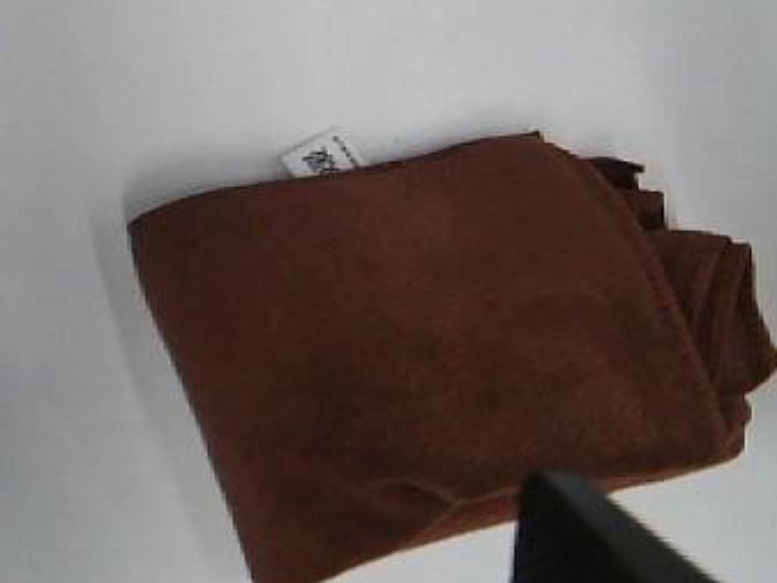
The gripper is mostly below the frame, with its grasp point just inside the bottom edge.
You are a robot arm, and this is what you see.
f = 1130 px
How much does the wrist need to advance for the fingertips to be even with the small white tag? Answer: 25.1 cm.
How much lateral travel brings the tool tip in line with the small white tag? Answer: 3.2 cm to the right.
